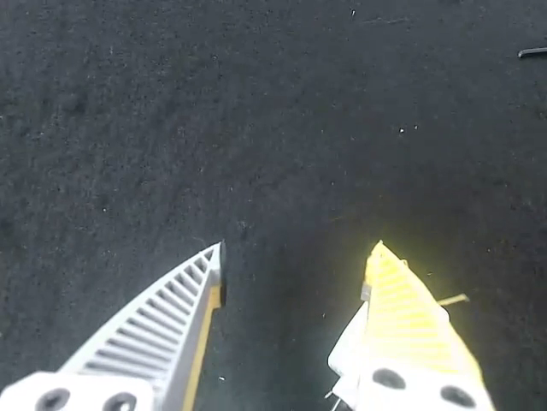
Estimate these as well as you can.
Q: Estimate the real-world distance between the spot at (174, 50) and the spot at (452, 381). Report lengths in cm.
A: Approximately 21.3 centimetres.
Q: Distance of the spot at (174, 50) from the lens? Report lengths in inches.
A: Close to 8.9 inches.
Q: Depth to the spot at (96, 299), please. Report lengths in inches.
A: Its depth is about 6.7 inches.
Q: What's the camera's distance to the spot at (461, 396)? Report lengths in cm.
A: It's roughly 7.0 centimetres from the lens.
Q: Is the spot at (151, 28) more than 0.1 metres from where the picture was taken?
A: yes
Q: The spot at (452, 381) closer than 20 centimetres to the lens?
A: yes
